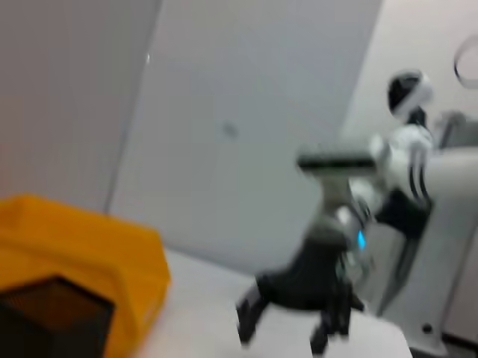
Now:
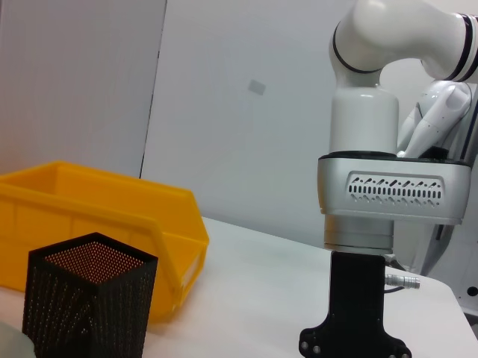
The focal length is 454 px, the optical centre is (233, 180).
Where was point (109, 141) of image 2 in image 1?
[78, 172]
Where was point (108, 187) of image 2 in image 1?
[73, 223]
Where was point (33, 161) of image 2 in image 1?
[0, 193]
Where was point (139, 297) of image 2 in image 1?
[95, 343]
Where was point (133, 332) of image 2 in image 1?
out of view
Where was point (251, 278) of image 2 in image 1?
[210, 317]
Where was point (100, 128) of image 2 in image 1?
[70, 160]
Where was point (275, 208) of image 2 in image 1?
[239, 244]
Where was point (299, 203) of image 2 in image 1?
[262, 241]
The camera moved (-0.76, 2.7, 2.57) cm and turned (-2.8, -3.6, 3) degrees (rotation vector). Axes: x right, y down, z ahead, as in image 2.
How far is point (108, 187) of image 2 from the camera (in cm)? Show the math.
In image 1: (73, 223)
Lens distortion: small
With the camera's turn undone = (73, 223) rotated by (2.8, 3.6, -3) degrees = (107, 207)
Shift in y = 207 − 187 = 20 px
Pixels from centre = 207 − 180 = 27 px
Depth = (focal length × move down − pixels from centre × move ahead) ÷ shift = (454 × 2.7 − 27 × 2.57) ÷ 20 = (1225.8 − 69.39) ÷ 20 = 1156.41 ÷ 20 = 57.8 cm
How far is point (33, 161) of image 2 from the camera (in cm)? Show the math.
In image 1: (0, 193)
Lens distortion: small
With the camera's turn undone = (0, 193) rotated by (2.8, 3.6, -3) degrees = (36, 182)
Shift in y = 182 − 161 = 21 px
Pixels from centre = 182 − 180 = 2 px
Depth = (focal length × move down − pixels from centre × move ahead) ÷ shift = (454 × 2.7 − 2 × 2.57) ÷ 21 = (1225.8 − 5.14) ÷ 21 = 1220.66 ÷ 21 = 58.1 cm
